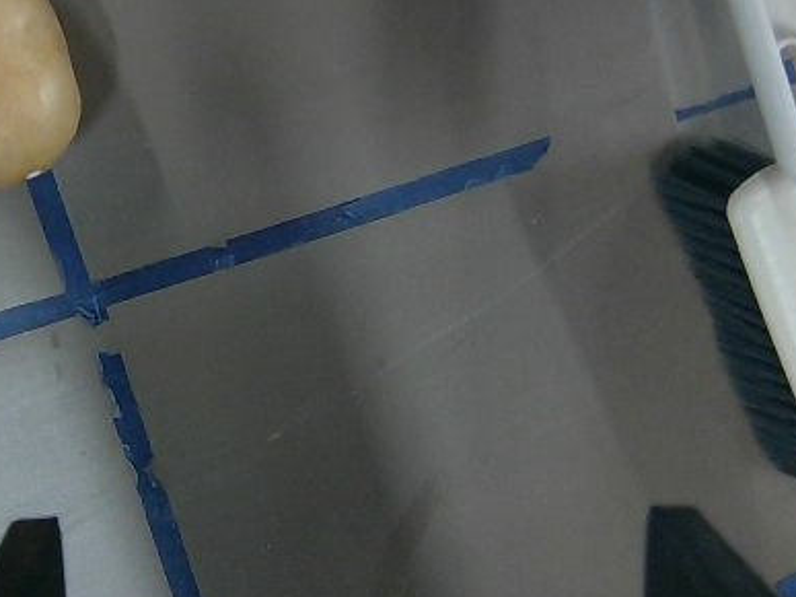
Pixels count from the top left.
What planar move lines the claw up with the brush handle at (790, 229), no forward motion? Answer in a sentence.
Lining up the fingers on the brush handle at (790, 229) means moving them 0.160 m right and 0.028 m up.
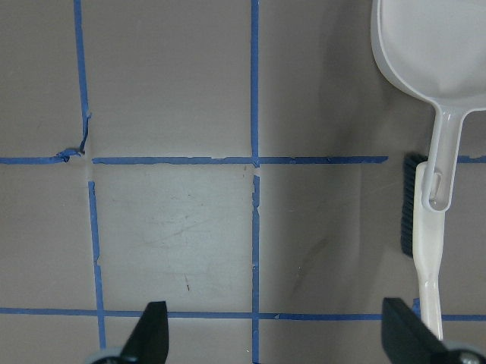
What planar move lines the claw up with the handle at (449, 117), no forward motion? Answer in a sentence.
Lining up the fingers on the handle at (449, 117) means moving them 0.226 m right and 0.105 m up.
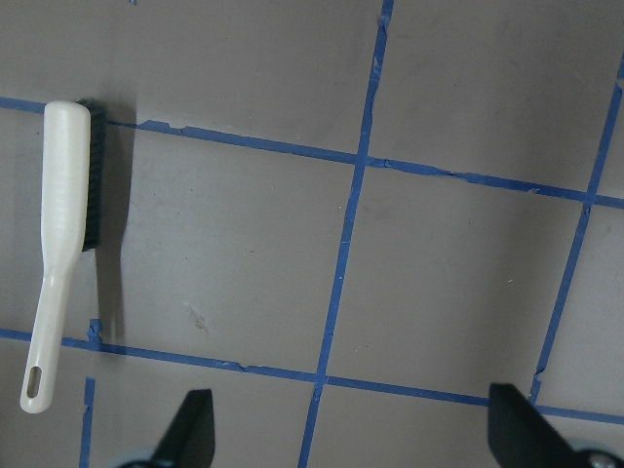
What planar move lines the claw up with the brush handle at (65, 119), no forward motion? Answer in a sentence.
Lining up the fingers on the brush handle at (65, 119) means moving them 0.227 m left and 0.130 m up.
